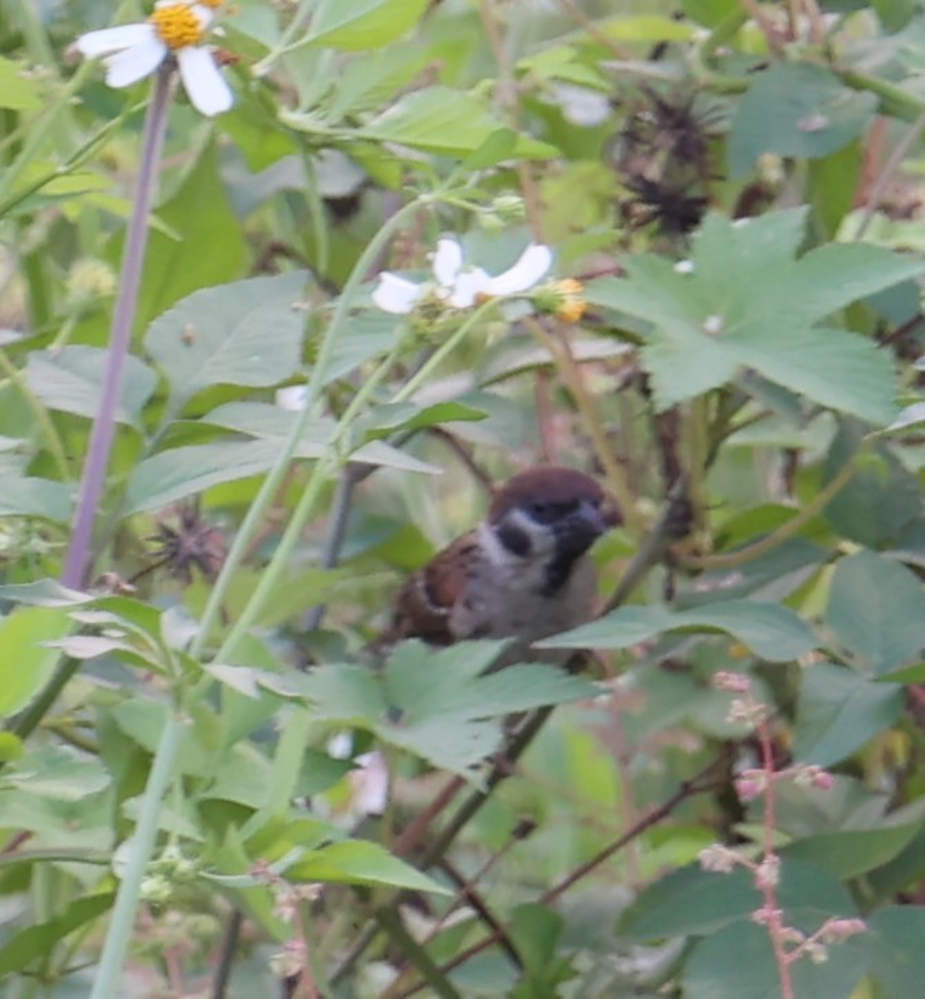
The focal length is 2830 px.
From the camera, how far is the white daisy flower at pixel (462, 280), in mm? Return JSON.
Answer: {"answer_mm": 477}
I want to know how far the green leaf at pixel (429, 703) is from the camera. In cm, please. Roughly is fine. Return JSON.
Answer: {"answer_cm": 49}
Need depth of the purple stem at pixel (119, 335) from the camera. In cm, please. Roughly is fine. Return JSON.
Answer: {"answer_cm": 46}
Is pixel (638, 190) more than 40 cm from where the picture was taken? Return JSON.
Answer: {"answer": true}
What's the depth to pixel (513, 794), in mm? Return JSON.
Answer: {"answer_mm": 664}
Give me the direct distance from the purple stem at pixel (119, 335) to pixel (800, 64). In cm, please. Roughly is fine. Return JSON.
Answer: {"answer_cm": 20}
